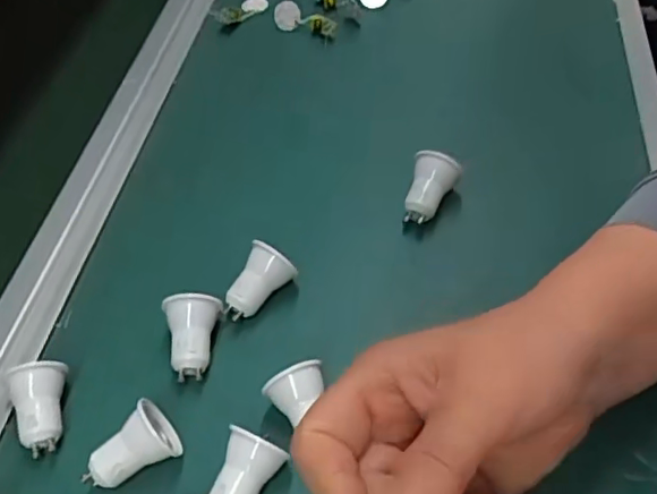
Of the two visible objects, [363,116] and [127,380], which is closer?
[127,380]

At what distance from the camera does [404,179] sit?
758 millimetres

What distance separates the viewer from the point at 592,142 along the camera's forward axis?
751 mm

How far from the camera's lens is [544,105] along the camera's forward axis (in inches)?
27.95

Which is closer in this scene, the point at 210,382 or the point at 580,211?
the point at 210,382

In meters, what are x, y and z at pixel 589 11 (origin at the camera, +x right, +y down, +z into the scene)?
(0.258, -0.232, 0.641)

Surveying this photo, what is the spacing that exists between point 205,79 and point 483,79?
0.924 ft

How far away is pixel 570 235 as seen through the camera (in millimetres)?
793

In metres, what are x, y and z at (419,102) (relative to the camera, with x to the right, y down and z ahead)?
(0.095, -0.150, 0.674)

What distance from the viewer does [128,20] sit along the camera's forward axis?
56.12 inches

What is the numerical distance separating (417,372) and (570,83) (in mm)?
545

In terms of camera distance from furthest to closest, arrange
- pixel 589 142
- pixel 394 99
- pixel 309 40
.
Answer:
pixel 589 142 > pixel 394 99 > pixel 309 40

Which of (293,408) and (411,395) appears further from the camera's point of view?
(293,408)

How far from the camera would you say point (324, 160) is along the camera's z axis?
729 millimetres

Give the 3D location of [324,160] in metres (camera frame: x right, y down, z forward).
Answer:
(-0.004, -0.097, 0.729)

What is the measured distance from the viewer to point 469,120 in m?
0.70

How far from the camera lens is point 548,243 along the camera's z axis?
0.80m

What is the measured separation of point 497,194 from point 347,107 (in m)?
0.22

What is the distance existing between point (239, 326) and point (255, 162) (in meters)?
0.37

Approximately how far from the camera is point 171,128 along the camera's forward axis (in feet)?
2.23

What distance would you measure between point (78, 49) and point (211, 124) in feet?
3.16

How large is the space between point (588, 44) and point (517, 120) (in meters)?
0.10

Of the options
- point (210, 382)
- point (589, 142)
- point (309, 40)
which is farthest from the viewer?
point (589, 142)
